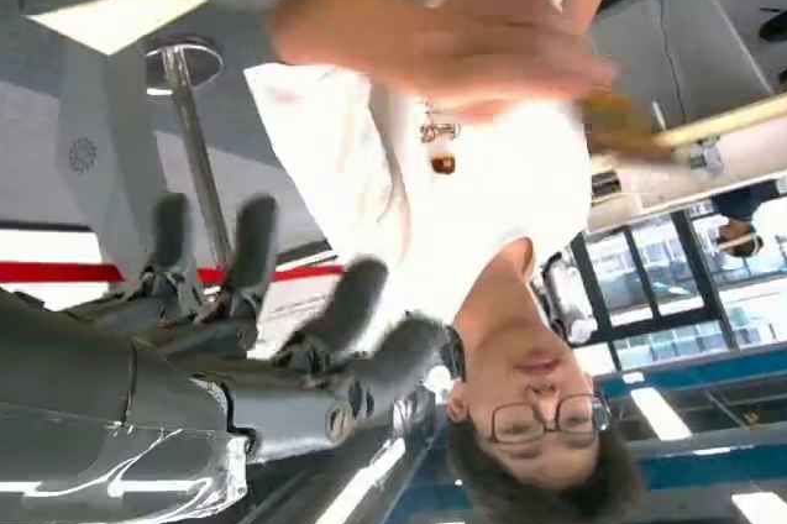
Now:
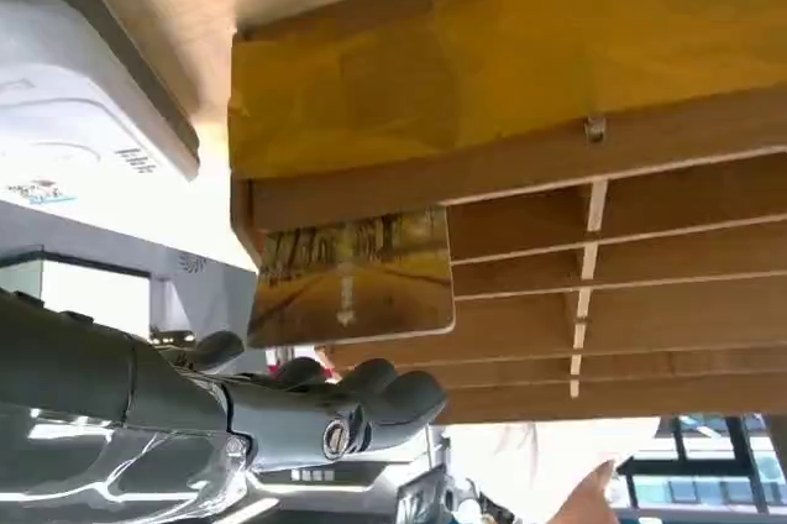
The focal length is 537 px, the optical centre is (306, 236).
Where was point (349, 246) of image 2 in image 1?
out of view
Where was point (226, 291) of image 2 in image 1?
[125, 184]
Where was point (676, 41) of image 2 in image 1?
out of view
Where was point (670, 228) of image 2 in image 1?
out of view
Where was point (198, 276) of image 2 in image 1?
[90, 175]
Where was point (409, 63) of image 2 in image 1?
out of view
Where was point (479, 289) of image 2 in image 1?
out of view
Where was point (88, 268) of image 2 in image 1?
[24, 229]
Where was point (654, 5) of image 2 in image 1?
out of view
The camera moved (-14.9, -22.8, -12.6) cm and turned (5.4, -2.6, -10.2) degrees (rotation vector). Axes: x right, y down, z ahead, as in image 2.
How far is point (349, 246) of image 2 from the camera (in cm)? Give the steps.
In image 1: out of view, so can't triangulate
Estimated depth: about 15.3 cm
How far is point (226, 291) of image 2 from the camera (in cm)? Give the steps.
In image 1: (125, 184)
Lens distortion: small
Without the rotation = (125, 184) rotated by (-5.4, 2.6, 10.2) degrees = (160, 206)
Shift in y = 206 - 291 = -85 px
Pixels from centre = 206 - 236 = -30 px
Depth = (focal length * move down - pixels from centre * move ahead) / shift = (537 * (-22.8) - (-30) * (-12.6)) / (-85) = (-12243.6 - 378) / (-85) = -12621.6 / (-85) = 148.5 cm
